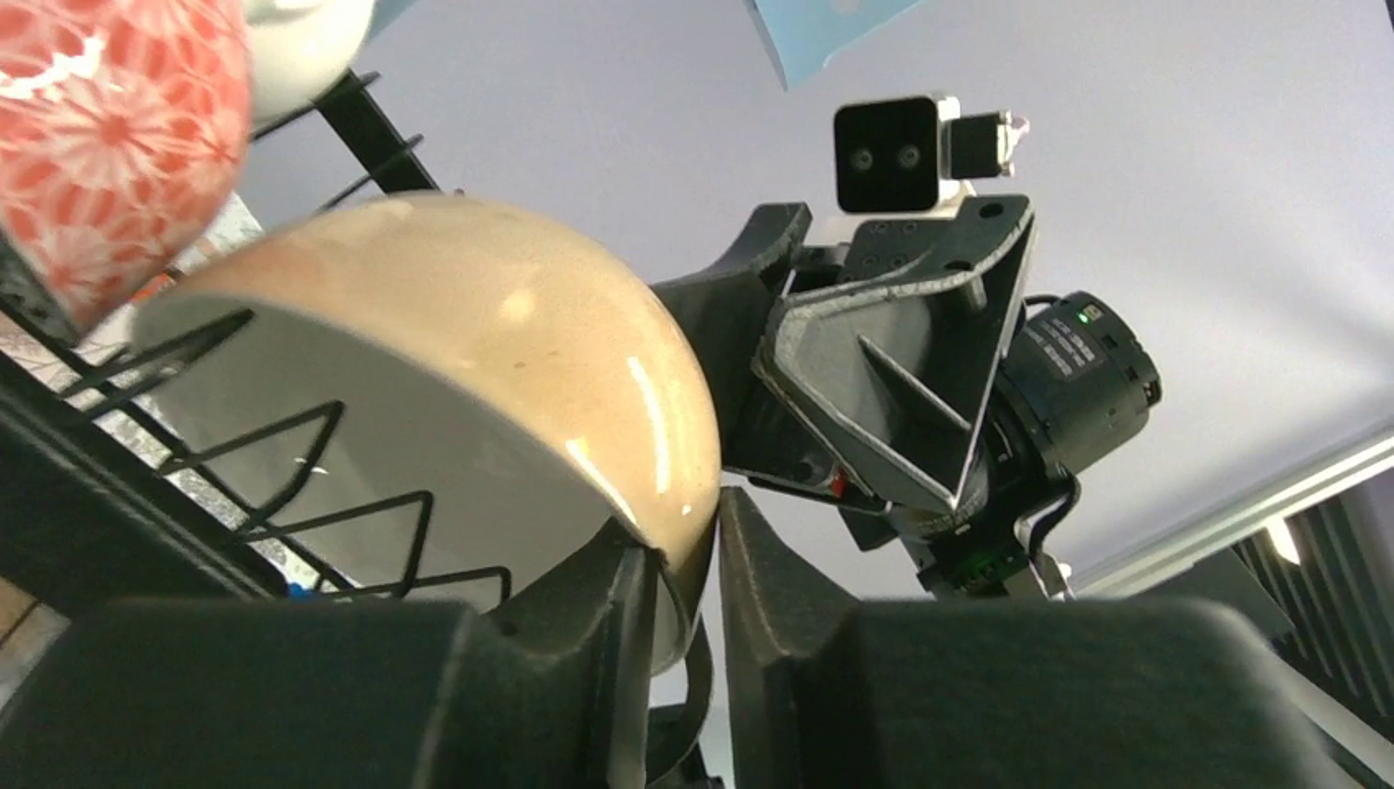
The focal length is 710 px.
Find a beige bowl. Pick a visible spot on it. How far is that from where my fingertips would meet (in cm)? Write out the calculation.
Where the fingertips would meet: pixel (690, 491), depth ~ 14.9 cm
Beige bowl: pixel (452, 316), depth ~ 10.6 cm
Ahead = object depth - fingertip depth = 10.6 - 14.9 = -4.3 cm
Right of the fingertips ~ -3.5 cm
Down from the fingertips ~ -3.2 cm
Total distance = sqrt(ahead**2 + right**2 + down**2) = sqrt((-4.3)**2 + (-3.5)**2 + (-3.2)**2) = 6.4 cm
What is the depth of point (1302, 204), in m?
0.664
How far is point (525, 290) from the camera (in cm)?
11.3
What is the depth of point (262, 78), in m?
0.176
